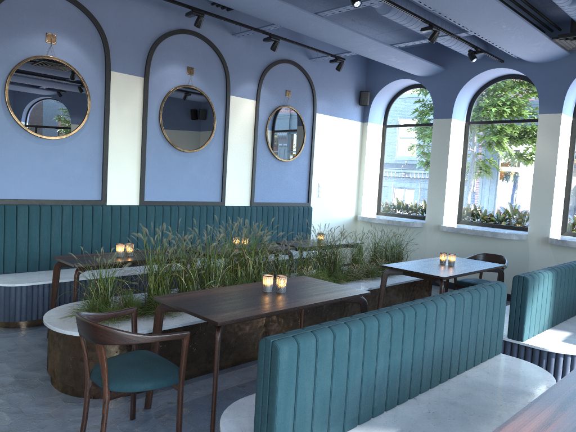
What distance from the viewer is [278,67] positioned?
7.48 m

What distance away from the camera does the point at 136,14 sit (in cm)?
583

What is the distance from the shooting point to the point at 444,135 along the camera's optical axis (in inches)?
313

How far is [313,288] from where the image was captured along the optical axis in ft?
12.4

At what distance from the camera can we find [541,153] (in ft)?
22.7

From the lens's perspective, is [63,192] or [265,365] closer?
[265,365]

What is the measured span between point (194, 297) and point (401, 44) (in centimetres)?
499

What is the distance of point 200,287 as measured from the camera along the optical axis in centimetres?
435

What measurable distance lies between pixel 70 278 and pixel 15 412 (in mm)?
1992

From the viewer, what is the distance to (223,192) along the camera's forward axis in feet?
22.8

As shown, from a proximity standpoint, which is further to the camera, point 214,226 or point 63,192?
point 214,226

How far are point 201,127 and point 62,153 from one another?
1.84 meters

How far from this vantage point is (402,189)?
9072 mm

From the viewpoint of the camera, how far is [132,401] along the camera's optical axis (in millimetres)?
3129

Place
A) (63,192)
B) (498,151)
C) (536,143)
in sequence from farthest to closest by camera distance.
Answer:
(498,151) → (536,143) → (63,192)

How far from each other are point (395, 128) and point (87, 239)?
5841mm

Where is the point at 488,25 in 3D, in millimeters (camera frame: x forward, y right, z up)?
(5470, 2199, 2088)

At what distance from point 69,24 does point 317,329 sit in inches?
188

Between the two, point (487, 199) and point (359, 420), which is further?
point (487, 199)

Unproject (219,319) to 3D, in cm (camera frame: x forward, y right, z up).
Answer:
(284, -39, -59)

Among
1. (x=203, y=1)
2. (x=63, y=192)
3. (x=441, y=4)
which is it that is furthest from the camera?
(x=203, y=1)

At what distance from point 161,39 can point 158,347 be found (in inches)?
164

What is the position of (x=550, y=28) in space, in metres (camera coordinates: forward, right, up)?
(6.72, 3.54, 2.52)
